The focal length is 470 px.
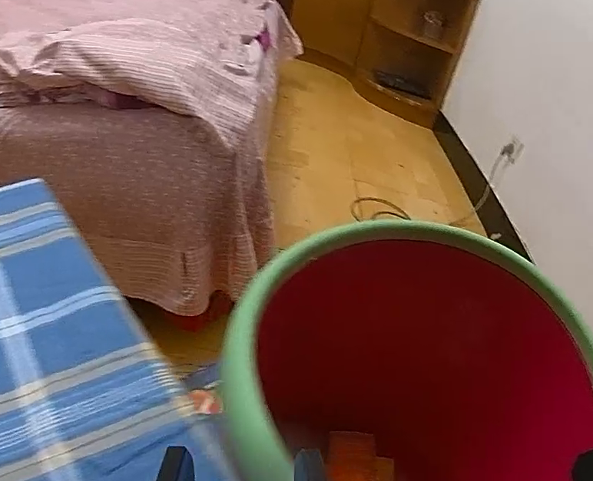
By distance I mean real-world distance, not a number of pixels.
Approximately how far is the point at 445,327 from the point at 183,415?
0.218 metres

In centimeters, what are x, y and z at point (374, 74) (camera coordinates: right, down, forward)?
(44.3, -94.9, 252.8)

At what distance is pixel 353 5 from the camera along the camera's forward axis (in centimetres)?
254.1

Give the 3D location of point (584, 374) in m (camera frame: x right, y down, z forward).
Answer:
(0.193, 0.077, 0.262)

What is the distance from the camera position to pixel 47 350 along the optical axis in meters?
0.208

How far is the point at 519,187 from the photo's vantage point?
1.461m

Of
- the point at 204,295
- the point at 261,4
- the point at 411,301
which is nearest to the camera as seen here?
the point at 411,301

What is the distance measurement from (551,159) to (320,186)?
76.3cm

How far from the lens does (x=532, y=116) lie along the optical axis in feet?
4.722

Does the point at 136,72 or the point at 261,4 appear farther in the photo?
the point at 261,4

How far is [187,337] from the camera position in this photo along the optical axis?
865 millimetres

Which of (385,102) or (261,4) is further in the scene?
(385,102)

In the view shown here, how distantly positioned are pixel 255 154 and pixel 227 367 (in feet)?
1.913

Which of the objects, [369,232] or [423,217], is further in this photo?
[423,217]

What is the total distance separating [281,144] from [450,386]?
1517 mm

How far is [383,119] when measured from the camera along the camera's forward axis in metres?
2.308

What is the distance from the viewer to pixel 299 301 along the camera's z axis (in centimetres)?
28.2

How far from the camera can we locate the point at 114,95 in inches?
26.47

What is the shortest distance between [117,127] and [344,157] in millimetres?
1233

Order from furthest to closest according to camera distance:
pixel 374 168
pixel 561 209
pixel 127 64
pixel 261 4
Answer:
pixel 374 168 > pixel 261 4 > pixel 561 209 > pixel 127 64

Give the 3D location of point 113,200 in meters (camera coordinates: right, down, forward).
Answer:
(-0.287, -0.072, 0.713)

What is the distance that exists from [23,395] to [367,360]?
10.02 inches

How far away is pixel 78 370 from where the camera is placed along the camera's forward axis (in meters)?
0.203
